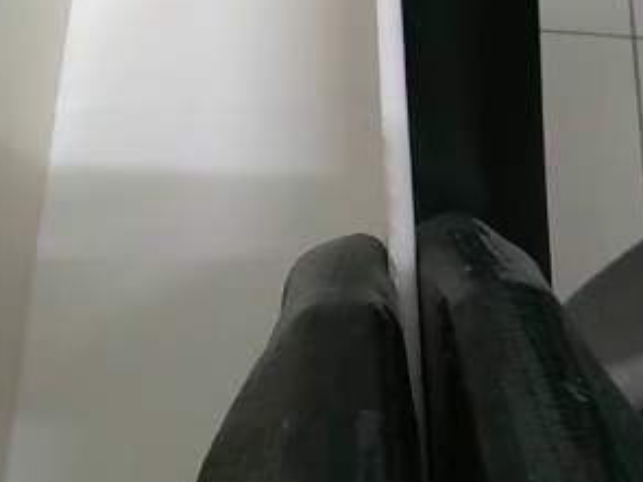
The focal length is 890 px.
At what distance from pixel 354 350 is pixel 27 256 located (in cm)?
8.8

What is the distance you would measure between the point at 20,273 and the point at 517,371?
0.326ft

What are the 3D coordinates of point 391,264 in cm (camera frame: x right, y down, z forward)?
(0.7, 0.2, 8.6)

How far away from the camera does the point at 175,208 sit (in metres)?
0.15

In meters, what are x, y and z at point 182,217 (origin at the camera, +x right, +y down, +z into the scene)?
(-0.023, -0.004, 0.146)

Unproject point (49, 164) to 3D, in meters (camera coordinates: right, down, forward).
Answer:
(-0.047, -0.013, 0.153)

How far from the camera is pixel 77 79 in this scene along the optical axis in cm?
16.0

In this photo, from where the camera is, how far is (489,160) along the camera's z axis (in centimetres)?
15.5

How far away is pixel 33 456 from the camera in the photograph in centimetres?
13.2

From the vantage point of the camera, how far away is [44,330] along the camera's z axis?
0.459ft

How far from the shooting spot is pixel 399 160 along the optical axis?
0.10m

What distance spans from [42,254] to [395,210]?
0.08m

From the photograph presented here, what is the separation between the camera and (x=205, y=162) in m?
0.15

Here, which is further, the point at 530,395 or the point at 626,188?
the point at 626,188

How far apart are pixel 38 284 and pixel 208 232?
1.12 inches

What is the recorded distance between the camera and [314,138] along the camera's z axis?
14.7cm

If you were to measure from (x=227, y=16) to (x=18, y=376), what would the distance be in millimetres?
72

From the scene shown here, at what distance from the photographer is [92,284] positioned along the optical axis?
14.3 centimetres

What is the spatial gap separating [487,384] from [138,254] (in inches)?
3.56
